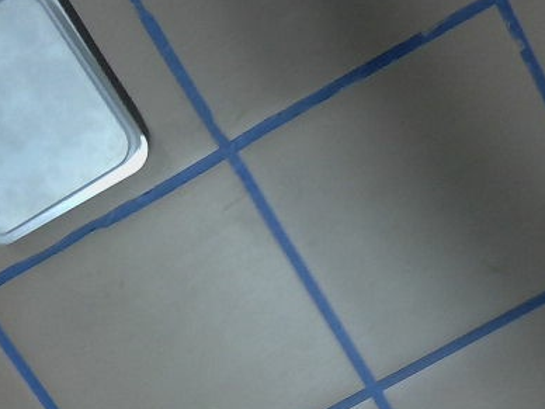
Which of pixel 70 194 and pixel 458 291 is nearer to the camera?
pixel 70 194

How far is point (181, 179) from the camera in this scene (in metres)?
0.516

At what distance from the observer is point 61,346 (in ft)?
1.772

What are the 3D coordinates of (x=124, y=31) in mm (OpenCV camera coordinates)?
(-112, -131, 497)

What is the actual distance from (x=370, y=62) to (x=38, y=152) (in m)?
0.256

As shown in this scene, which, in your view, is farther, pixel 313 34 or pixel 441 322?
pixel 441 322

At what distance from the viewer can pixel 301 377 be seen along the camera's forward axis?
54.6 centimetres

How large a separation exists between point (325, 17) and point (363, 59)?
0.043m

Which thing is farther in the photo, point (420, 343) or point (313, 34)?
point (420, 343)

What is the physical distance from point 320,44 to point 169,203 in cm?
17.2

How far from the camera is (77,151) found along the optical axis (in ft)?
1.559

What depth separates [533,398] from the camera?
55.1 centimetres

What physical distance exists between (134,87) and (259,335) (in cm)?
22.2

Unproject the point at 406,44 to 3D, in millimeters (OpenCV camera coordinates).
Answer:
(103, -124, 500)

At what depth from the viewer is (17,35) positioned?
0.462m

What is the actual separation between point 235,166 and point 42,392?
24.9 cm

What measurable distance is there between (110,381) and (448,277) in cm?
29.3

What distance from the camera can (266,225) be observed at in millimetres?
524

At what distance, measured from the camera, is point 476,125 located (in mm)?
511

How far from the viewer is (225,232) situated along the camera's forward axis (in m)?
0.524

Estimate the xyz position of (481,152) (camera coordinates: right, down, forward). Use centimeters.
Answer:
(16.6, -4.1, 51.4)
